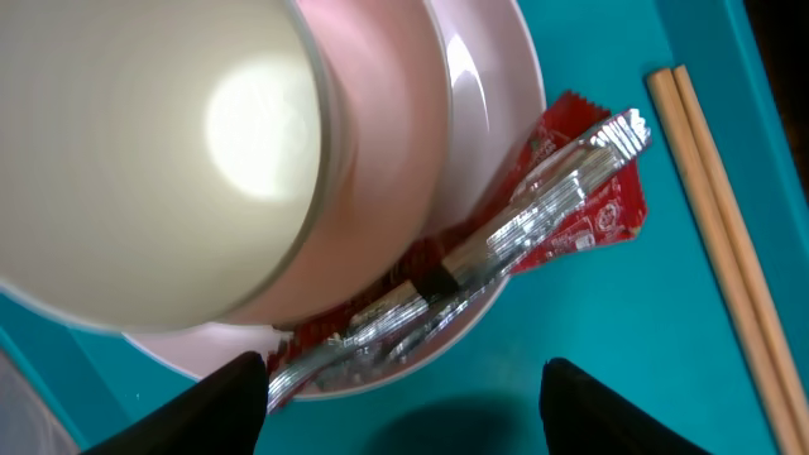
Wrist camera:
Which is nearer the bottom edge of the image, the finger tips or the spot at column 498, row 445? the spot at column 498, row 445
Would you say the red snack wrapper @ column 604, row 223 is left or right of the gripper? right
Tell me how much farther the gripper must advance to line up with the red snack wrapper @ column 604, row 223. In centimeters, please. 4.1cm
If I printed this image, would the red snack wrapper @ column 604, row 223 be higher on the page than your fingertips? yes
